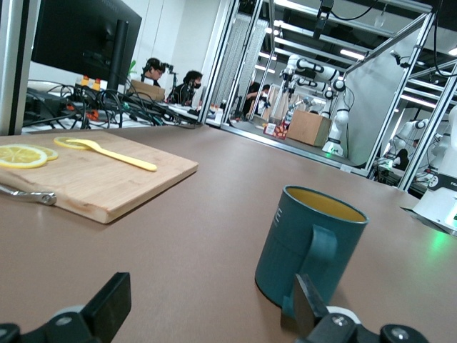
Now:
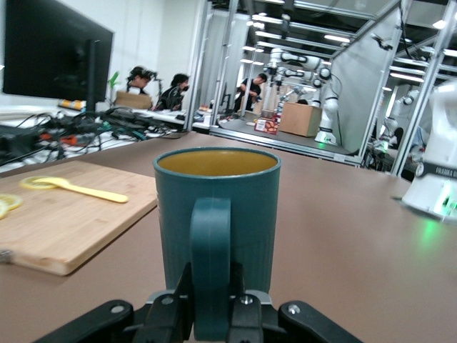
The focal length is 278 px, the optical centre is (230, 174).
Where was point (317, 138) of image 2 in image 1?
[324, 148]
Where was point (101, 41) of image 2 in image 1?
[131, 24]
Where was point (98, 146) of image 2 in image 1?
[119, 124]
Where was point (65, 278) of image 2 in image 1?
[105, 226]
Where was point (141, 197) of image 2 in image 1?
[168, 169]
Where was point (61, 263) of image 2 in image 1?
[104, 210]
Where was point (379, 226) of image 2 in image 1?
[393, 228]
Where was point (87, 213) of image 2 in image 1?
[120, 174]
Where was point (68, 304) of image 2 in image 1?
[112, 247]
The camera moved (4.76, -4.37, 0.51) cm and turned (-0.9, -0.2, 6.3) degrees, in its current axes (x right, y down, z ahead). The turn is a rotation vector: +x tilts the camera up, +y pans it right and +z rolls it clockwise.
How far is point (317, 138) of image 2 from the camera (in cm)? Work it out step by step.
In image 1: (324, 148)
Lens distortion: small
With the camera's turn undone = (324, 148) rotated by (0.9, 0.2, -6.3) degrees = (322, 133)
Parallax in x = 322 − 317 = 5 px, too small to triangulate
Depth ≈ 267.1 cm
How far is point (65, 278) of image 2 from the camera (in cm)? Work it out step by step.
In image 1: (105, 226)
Lens distortion: small
With the camera's turn undone = (105, 226) rotated by (0.9, 0.2, -6.3) degrees = (113, 235)
Parallax in x = 113 − 65 = 48 px
Pixels from centre = 113 − 230 = -117 px
Depth = (focal length × move right − pixels from centre × move ahead) ÷ parallax = (278 × 4.76 − (-117) × 0.51) ÷ 48 = (1323.28 − (-59.67)) ÷ 48 = 1382.95 ÷ 48 = 28.8 cm
